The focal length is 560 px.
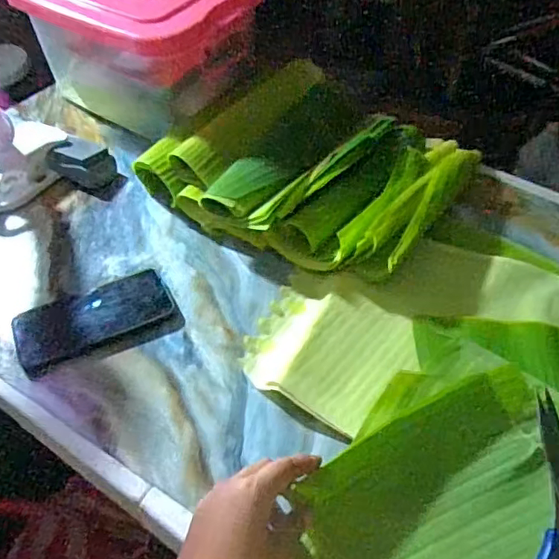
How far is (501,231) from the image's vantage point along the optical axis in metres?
0.679

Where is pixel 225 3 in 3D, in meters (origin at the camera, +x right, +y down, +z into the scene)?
(-0.067, -0.341, 0.676)

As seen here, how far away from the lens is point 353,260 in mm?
604

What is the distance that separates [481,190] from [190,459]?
0.475 m

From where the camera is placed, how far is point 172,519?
462 millimetres

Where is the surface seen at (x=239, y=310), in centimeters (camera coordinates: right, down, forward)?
(-4.4, 3.3, 60.7)

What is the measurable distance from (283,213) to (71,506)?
2.087 feet

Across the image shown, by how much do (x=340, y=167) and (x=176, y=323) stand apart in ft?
0.870

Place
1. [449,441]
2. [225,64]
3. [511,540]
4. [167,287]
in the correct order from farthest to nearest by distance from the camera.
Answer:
1. [225,64]
2. [167,287]
3. [449,441]
4. [511,540]

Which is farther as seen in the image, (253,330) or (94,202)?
(94,202)

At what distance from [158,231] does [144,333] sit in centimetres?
15.6

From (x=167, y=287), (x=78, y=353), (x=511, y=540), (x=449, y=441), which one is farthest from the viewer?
(x=167, y=287)

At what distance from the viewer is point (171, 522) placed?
1.511 feet

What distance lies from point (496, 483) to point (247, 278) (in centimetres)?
32.1

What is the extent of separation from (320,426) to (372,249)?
0.193 metres

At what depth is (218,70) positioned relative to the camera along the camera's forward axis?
0.710 m

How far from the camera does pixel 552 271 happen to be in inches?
25.18

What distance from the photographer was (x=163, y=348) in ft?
1.872

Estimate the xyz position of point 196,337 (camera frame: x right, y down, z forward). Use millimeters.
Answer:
(-86, 60, 582)

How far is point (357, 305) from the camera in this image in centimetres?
60.2

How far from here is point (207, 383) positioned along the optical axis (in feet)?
1.789

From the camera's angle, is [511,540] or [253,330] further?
[253,330]
